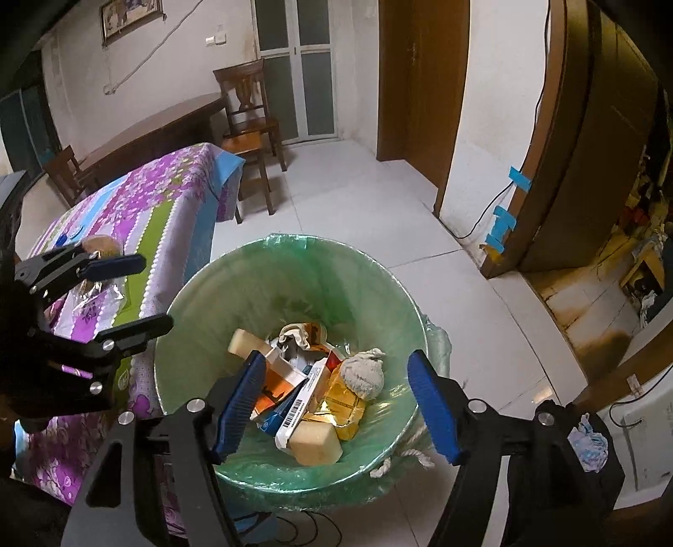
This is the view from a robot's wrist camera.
(1) How wide is the crumpled grey paper ball from the gripper's point of view? In centimetres, please. Roughly is fine.
Solution: around 4 cm
(2) Please report the distance between the lens and the green bag. In centimetres, please. Roughly is fine.
Solution: around 28 cm
